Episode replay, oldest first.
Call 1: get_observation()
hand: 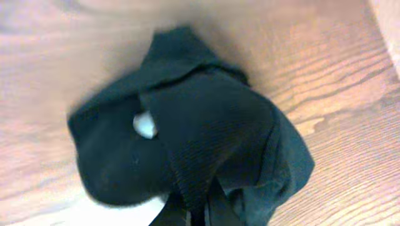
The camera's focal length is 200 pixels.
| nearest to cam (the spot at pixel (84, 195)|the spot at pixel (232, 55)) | the spot at pixel (84, 195) |
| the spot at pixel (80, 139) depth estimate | 244 mm |
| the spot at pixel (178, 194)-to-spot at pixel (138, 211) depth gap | 181 mm |
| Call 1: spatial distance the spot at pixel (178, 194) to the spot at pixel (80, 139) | 219 mm |
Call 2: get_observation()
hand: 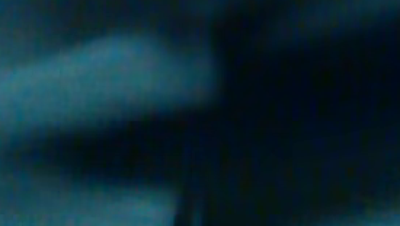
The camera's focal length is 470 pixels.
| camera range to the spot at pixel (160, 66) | 85 mm |
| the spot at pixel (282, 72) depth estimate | 86 mm |
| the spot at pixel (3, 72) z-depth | 87 mm |
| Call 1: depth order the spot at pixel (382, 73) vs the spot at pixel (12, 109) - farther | the spot at pixel (382, 73) |
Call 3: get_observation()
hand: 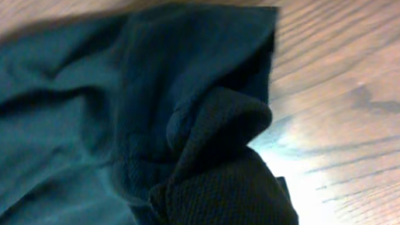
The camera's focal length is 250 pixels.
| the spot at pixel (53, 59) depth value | 173 mm |
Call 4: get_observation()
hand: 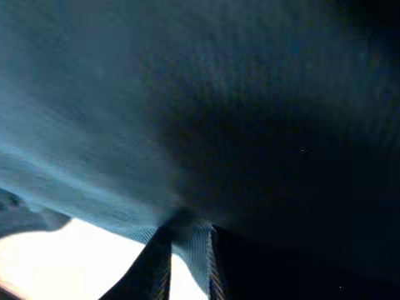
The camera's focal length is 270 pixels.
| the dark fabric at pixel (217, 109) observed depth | 81 mm |
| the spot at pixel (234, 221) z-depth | 102 mm |
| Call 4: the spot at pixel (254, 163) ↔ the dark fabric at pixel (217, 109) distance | 22 mm |
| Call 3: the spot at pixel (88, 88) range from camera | 182 mm |
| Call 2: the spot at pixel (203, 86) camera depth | 87 mm |
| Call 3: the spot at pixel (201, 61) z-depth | 170 mm |
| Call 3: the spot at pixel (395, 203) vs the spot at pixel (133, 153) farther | the spot at pixel (395, 203) |
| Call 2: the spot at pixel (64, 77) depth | 87 mm |
